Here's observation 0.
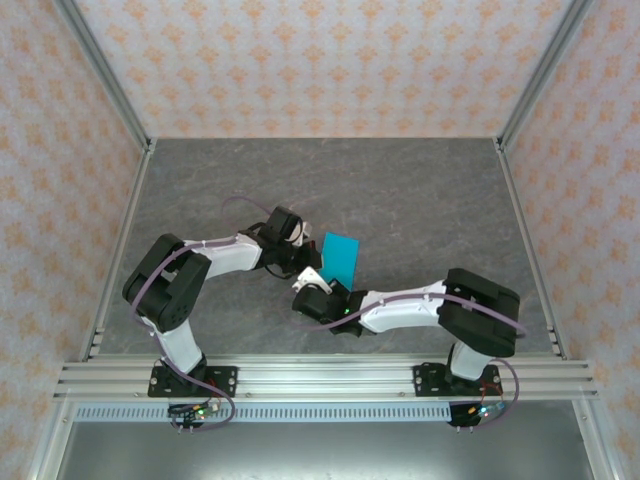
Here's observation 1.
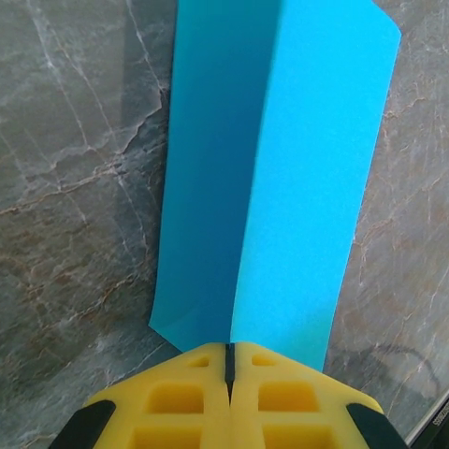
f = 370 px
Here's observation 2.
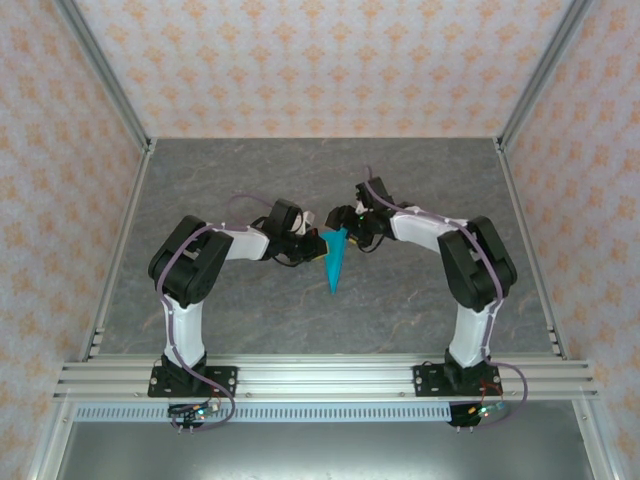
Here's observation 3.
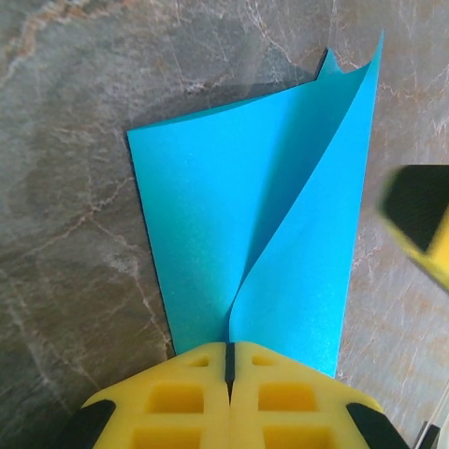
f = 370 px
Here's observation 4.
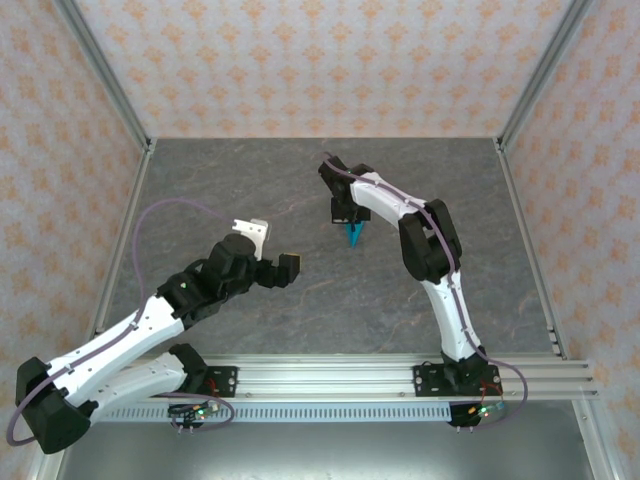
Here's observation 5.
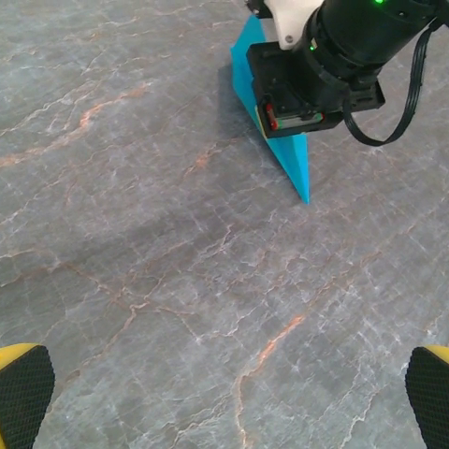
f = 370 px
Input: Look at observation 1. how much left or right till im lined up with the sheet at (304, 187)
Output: Best guess: 19 mm to the right.
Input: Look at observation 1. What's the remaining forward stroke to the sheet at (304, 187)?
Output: That'd be 19 mm.
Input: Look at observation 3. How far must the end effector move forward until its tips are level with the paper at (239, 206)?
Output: 8 mm from the fingertips.
